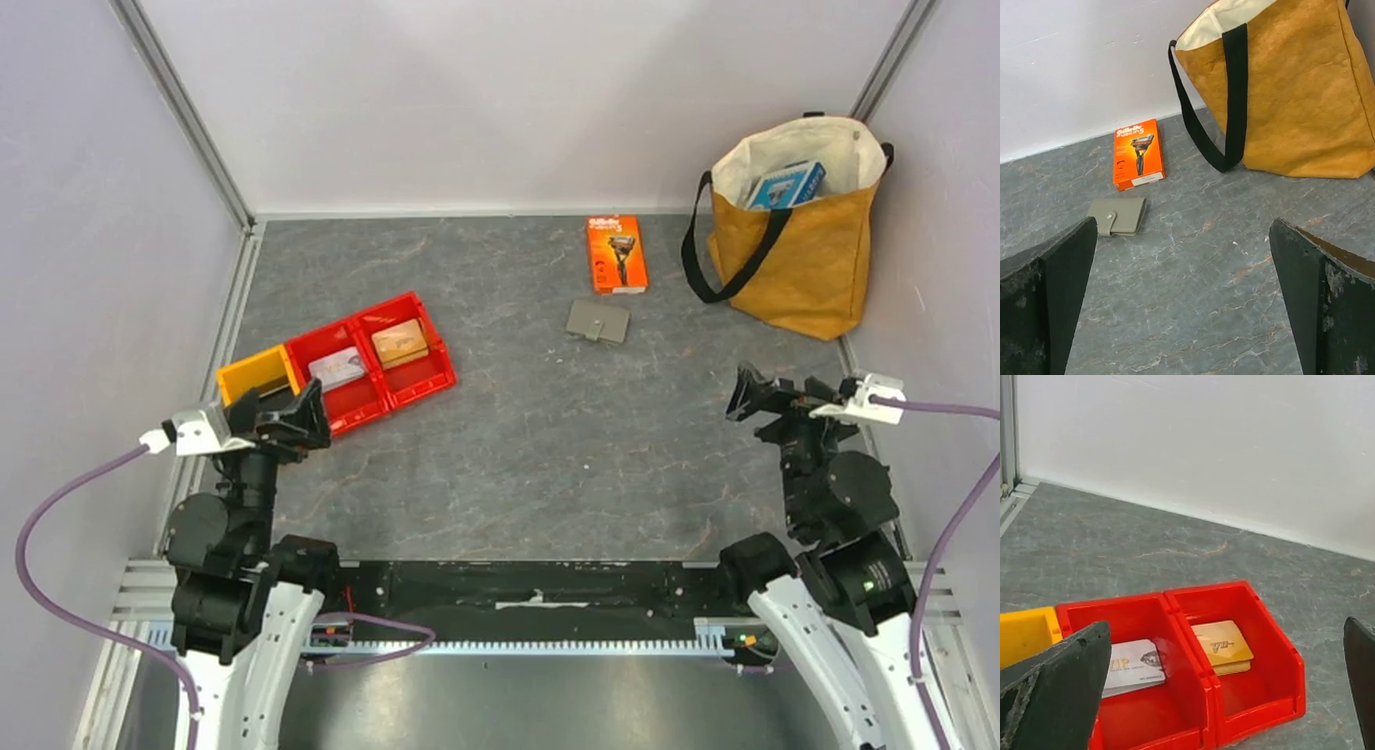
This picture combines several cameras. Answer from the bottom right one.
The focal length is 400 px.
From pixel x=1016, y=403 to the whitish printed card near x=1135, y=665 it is 49.2 centimeters.
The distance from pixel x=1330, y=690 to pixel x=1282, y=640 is 12.5 centimeters.
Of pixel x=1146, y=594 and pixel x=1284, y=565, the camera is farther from pixel x=1284, y=565.
